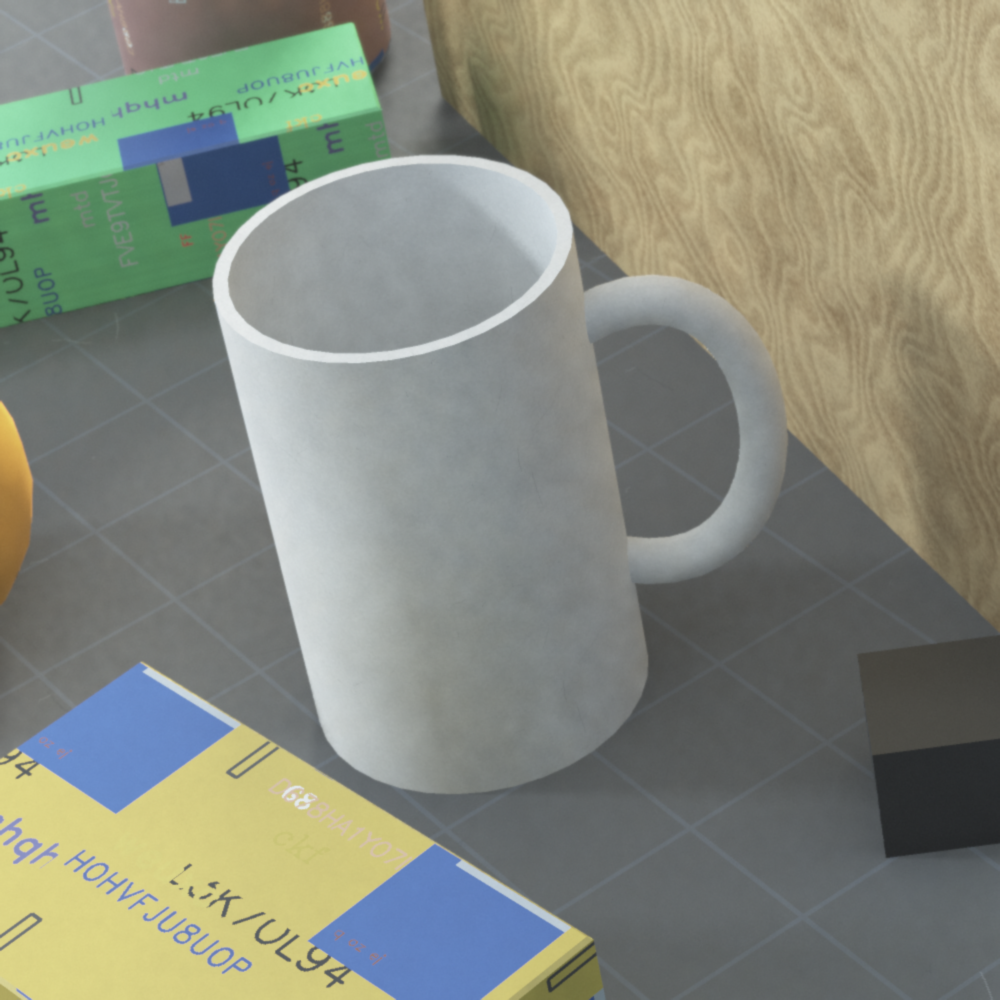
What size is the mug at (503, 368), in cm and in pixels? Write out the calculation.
Actual size: about 12.7 cm
Endpoints: (450, 155), (598, 746)
Size in the image = sqrt((598 - 450)^2 + (746 - 155)^2) = 609 px
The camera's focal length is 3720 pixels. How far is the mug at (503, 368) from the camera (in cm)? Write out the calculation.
Distance from the camera = focal length * actual size / size in the image = 3720 * 12.7 / 609 = 77.6 cm
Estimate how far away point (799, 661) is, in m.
0.79
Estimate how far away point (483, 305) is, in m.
0.78
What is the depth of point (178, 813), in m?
0.68
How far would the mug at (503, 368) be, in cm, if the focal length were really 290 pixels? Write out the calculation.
Distance from the camera = focal length * actual size / size in the image = 290 * 12.7 / 609 = 6.0 cm
